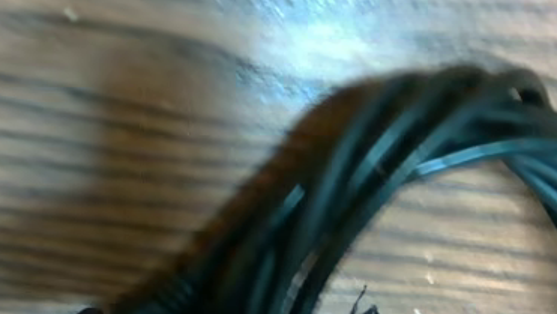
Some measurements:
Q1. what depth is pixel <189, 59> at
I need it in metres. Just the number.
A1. 0.102

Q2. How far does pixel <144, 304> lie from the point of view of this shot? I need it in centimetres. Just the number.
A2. 10.8

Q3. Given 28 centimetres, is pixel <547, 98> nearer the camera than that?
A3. yep

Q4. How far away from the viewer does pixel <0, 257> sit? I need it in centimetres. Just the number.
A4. 10.1

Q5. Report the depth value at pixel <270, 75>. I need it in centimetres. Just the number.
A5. 10.6

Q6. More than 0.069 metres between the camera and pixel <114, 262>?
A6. yep

